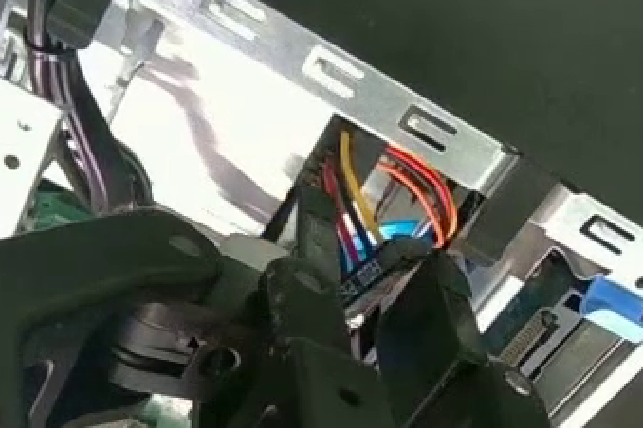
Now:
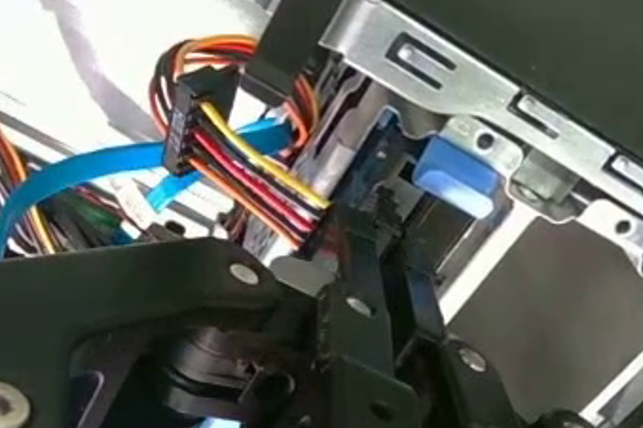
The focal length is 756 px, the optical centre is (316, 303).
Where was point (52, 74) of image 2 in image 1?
[183, 159]
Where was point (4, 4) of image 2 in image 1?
[145, 100]
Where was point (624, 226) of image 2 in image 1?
out of view
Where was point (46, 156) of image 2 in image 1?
hidden
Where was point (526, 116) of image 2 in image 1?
out of view
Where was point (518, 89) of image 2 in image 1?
out of view
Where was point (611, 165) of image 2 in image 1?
out of view
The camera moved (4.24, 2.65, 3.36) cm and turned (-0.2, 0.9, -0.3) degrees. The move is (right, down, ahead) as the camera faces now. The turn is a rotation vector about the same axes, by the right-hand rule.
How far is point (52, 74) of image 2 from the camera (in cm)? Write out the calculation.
Match in image 1: (183, 159)
Lens distortion: small
Without the rotation = (183, 159) rotated by (0.2, -0.9, 0.3) degrees = (171, 155)
Shift in x = 171 - 52 = 119 px
Pixels from centre = 171 - 316 = -145 px
Depth = (focal length * move right - pixels from centre * move ahead) / shift = (756 * 4.24 - (-145) * 3.36) / 119 = (3205.44 - (-487.2)) / 119 = 3692.64 / 119 = 31.0 cm
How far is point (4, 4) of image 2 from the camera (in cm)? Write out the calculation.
Match in image 1: (145, 100)
Lens distortion: small
Without the rotation = (145, 100) rotated by (0.2, -0.9, 0.3) degrees = (133, 95)
Shift in x = 133 - 4 = 129 px
Pixels from centre = 133 - 316 = -183 px
Depth = (focal length * move right - pixels from centre * move ahead) / shift = (756 * 4.24 - (-183) * 3.36) / 129 = (3205.44 - (-614.88)) / 129 = 3820.32 / 129 = 29.6 cm
